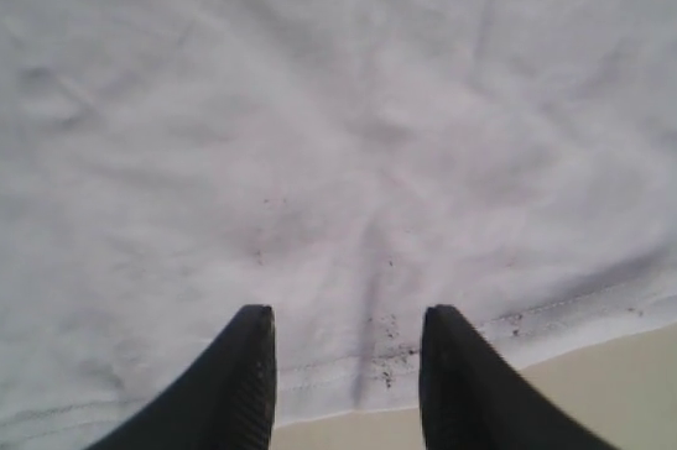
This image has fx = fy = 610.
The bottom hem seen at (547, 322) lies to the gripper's right.
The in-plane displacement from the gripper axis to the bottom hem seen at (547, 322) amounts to 7.4 cm right and 5.4 cm down.
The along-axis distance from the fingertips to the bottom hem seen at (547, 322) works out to 8.9 cm.
